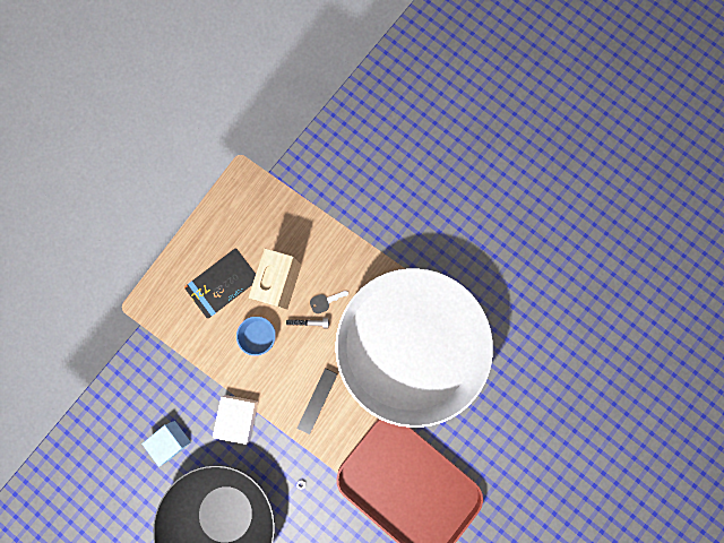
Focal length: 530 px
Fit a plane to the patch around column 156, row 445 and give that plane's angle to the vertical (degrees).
90
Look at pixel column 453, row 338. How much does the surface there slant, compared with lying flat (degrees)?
0
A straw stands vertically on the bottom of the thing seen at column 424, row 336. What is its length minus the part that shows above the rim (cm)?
6.9
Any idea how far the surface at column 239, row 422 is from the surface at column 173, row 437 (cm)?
7.9
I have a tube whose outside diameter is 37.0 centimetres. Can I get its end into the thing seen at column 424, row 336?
no
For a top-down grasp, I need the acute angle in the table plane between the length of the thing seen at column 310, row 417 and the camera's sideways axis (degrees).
65
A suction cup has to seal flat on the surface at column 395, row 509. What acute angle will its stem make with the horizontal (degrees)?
90
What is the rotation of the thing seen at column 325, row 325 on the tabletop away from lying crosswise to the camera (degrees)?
1
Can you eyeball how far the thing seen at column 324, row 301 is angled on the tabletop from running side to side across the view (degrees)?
21
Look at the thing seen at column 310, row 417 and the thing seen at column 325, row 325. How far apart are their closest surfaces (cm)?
5.0
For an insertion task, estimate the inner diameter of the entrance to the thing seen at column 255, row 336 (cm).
4.5
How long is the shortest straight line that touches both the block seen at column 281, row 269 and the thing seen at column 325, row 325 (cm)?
1.3
